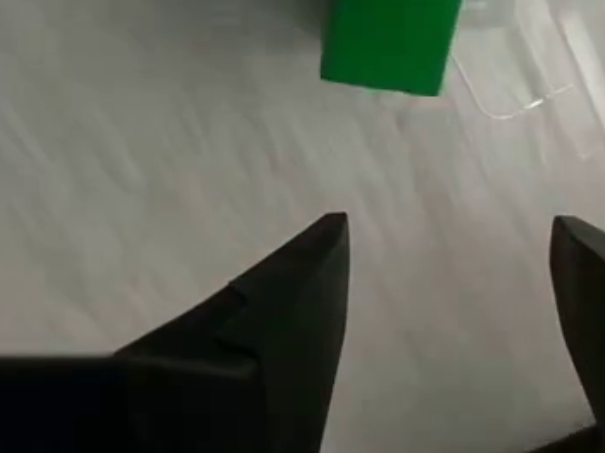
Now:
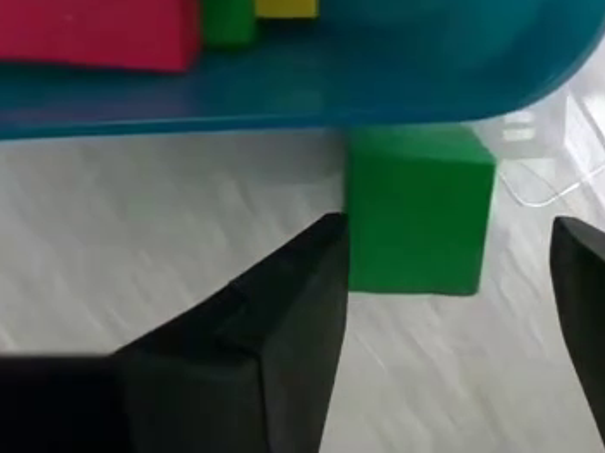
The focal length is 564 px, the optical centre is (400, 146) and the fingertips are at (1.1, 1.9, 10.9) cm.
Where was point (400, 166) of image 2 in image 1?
out of view
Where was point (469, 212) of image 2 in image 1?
[438, 24]
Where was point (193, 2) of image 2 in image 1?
out of view
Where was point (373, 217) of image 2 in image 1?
[352, 13]
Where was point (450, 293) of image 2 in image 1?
[415, 91]
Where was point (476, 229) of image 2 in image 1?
[443, 40]
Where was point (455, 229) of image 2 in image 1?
[426, 38]
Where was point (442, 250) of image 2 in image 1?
[411, 55]
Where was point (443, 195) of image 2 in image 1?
[419, 0]
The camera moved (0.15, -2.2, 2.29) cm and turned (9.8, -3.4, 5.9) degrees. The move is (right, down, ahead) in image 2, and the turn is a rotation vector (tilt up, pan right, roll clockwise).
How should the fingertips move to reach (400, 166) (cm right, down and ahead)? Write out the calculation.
In image 1: out of view, so can't triangulate
Depth by eye ≈ 11.4 cm
Right of the camera = (x − centre x) × depth ÷ focal length = (400 − 400) × 11.4 ÷ 564 = 0.0 cm
Down from the camera = (y − centre y) × depth ÷ focal length = (166 − 146) × 11.4 ÷ 564 = 0.4 cm
Offset = (right, down, depth) − fingertips = (0.0, 0.4, 11.4) − (1.1, 1.9, 10.9) = (-1.1, -1.5, 0.5) cm
Between the fingers? maybe
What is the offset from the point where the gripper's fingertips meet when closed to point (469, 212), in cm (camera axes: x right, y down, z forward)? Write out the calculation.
In image 1: (438, 24)
Lens distortion: small
Without the rotation = (438, 24) rotated by (-9.8, 3.4, -5.9) degrees = (463, 117)
Shift in y = 117 − 212 = -95 px
Pixels from centre = 117 − 146 = -29 px
Depth = (focal length × move down − pixels from centre × move ahead) ÷ shift = (564 × (-2.2) − (-29) × 2.29) ÷ (-95) = (-1240.8 − (-66.41)) ÷ (-95) = -1174.39 ÷ (-95) = 12.4 cm
Right of the camera = (x − centre x) × depth ÷ focal length = (469 − 400) × 12.4 ÷ 564 = 1.5 cm
Down from the camera = (y − centre y) × depth ÷ focal length = (212 − 146) × 12.4 ÷ 564 = 1.5 cm
Offset = (right, down, depth) − fingertips = (1.5, 1.5, 12.4) − (1.1, 1.9, 10.9) = (0.4, -0.4, 1.5) cm
Between the fingers? maybe
